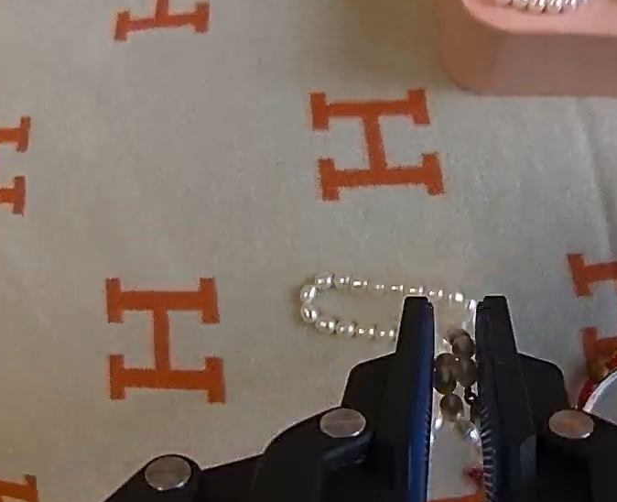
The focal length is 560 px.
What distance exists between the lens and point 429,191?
205 mm

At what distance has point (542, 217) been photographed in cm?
19.8

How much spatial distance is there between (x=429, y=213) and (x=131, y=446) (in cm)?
14.4

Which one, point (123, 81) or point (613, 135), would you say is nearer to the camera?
point (613, 135)

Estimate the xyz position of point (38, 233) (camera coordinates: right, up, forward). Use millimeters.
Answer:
(-115, 4, 219)

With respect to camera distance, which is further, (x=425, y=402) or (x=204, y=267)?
(x=204, y=267)

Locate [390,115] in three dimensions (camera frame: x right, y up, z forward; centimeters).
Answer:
(3.1, 5.3, 21.4)

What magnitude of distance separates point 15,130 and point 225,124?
0.10 metres

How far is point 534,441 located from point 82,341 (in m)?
0.18

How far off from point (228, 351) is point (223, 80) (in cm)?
10.8

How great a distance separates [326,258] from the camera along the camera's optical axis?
0.20 meters

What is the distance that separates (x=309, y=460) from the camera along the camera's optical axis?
3.02 inches

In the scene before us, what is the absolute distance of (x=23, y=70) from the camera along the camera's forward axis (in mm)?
238

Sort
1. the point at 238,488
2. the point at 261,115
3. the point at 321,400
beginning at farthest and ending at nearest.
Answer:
1. the point at 261,115
2. the point at 321,400
3. the point at 238,488

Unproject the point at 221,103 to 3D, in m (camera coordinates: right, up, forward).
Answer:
(-0.037, 0.058, 0.222)

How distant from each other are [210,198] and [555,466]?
167 millimetres

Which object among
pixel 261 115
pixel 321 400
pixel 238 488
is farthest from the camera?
pixel 261 115

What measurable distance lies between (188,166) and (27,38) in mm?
120

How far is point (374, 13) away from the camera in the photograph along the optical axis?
0.23 m

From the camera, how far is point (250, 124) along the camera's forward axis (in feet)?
0.72

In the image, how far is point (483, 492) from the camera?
18.0 centimetres

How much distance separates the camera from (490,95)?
210 millimetres

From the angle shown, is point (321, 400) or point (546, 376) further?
point (321, 400)
